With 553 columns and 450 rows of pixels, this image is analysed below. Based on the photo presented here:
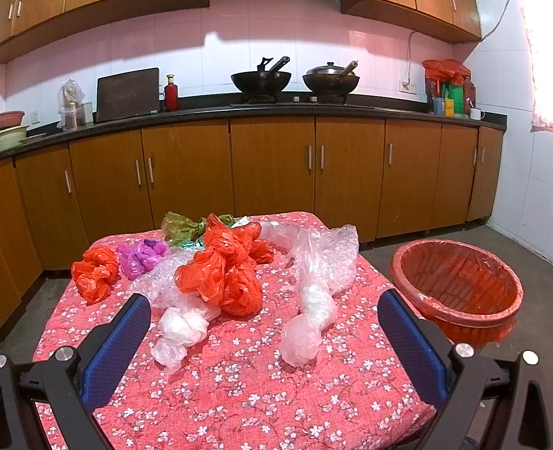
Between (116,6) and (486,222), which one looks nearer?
(116,6)

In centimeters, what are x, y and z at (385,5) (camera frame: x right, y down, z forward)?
(69.8, -134.5, 119.1)

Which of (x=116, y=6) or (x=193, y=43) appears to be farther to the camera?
(x=193, y=43)

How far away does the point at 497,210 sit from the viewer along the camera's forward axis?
160.1 centimetres

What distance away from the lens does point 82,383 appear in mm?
57

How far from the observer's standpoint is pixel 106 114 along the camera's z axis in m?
1.33

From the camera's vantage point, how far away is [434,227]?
1.56 m

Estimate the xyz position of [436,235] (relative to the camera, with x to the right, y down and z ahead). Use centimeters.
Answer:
(106.5, 8.0, 160.1)

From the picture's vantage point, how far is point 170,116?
1.00 metres

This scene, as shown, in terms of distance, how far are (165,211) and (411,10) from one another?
1.90 m

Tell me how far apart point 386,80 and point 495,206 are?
4.188 ft

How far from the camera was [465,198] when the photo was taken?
1528mm

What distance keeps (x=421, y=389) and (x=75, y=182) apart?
137.6 centimetres

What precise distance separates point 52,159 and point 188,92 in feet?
2.96

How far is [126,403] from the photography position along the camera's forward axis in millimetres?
211

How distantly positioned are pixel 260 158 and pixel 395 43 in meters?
1.50

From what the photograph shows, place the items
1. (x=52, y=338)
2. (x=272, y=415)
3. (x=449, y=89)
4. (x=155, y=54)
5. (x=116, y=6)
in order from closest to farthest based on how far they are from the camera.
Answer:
(x=272, y=415), (x=52, y=338), (x=116, y=6), (x=155, y=54), (x=449, y=89)

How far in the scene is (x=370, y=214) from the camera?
4.613 feet

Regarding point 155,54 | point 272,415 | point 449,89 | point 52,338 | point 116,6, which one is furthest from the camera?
point 449,89

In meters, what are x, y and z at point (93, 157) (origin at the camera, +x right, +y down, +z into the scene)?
(-0.806, -0.295, 0.990)

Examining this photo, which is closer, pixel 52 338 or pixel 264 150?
pixel 52 338

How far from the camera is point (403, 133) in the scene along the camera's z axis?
1.26 meters

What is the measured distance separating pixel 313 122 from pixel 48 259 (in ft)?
5.10
